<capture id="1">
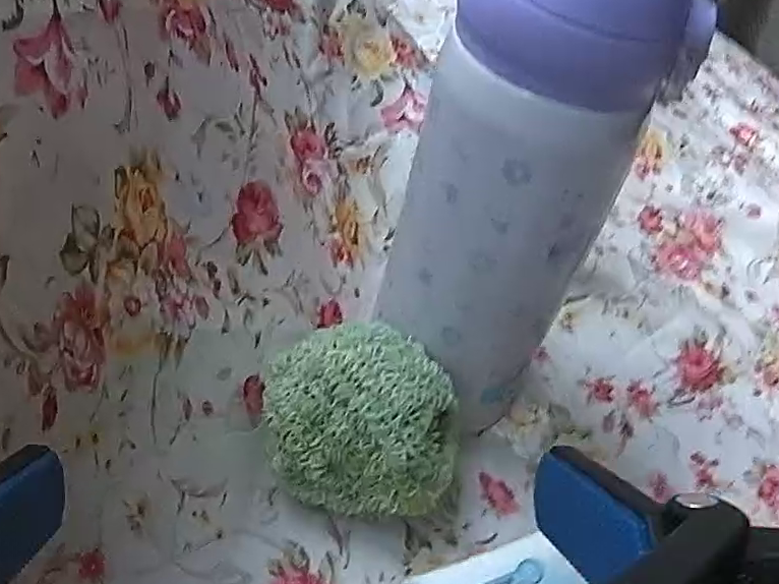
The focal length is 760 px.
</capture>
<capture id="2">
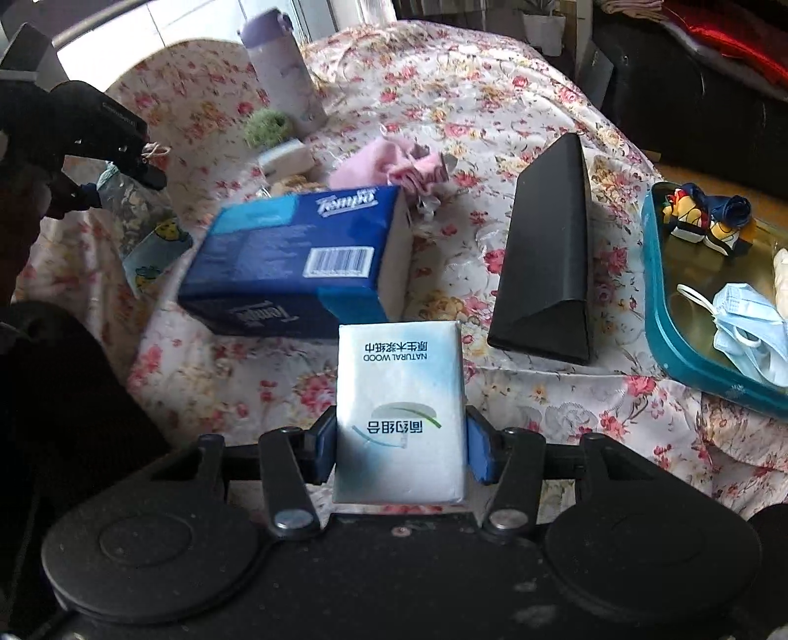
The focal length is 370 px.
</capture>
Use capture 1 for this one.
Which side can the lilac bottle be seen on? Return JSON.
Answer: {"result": "right"}
